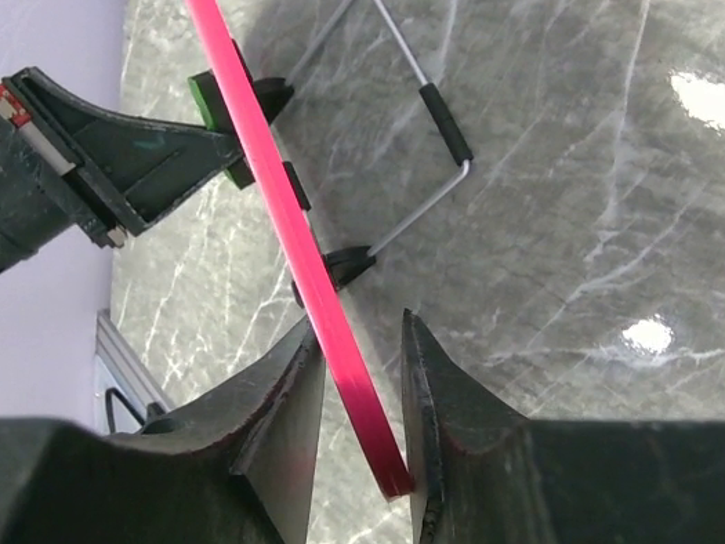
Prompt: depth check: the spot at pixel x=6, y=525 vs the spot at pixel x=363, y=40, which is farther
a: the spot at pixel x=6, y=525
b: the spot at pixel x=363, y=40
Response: b

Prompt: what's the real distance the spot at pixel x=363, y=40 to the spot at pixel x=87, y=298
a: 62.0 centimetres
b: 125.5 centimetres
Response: a

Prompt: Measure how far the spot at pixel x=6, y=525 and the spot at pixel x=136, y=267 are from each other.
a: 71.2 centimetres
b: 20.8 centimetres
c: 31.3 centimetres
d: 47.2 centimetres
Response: a

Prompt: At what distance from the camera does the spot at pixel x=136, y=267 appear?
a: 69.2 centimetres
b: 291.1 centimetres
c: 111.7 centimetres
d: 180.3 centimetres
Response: a

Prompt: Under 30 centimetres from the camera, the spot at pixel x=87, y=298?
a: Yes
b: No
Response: b

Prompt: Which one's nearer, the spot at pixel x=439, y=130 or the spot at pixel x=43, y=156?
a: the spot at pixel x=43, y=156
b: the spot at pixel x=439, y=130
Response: a

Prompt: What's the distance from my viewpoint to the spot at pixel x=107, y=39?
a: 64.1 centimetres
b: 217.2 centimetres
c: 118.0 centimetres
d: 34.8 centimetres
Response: a

